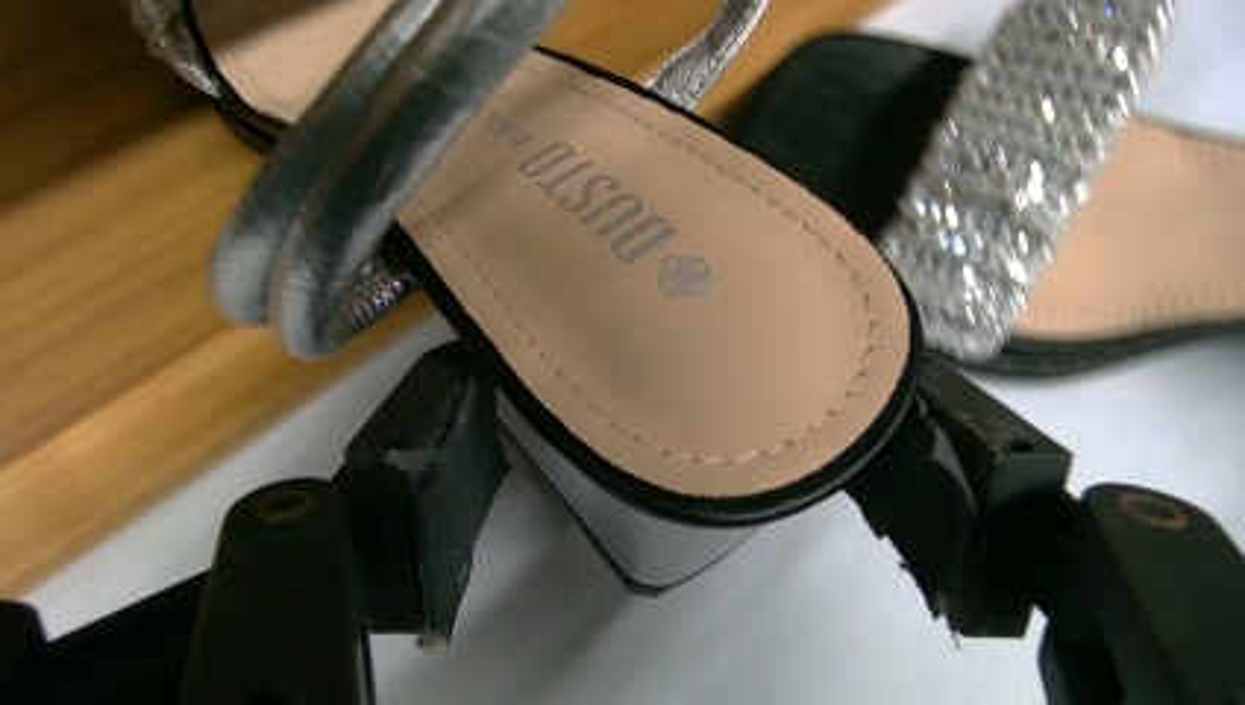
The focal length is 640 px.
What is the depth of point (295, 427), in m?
0.140
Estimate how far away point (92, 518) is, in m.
0.121
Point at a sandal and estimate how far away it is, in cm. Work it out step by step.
Position in the image: (1137, 289)
Opposite edges: (896, 42), (1176, 338)
Size in pixels = √((1176 - 896)² + (338 - 42)²) = 407 px
True size ≈ 9.7 cm
Depth = focal length × true size / size in pixels = 640 × 9.7 / 407 = 15.3 cm
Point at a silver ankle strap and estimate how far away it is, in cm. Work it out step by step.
Position in the image: (1043, 101)
Opposite edges: (943, 117), (1086, 191)
Size in pixels = √((1086 - 943)² + (191 - 117)²) = 161 px
True size ≈ 3.1 cm
Depth = focal length × true size / size in pixels = 640 × 3.1 / 161 = 12.3 cm
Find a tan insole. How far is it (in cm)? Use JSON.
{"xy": [685, 304], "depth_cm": 8.2}
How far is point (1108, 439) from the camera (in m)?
0.154
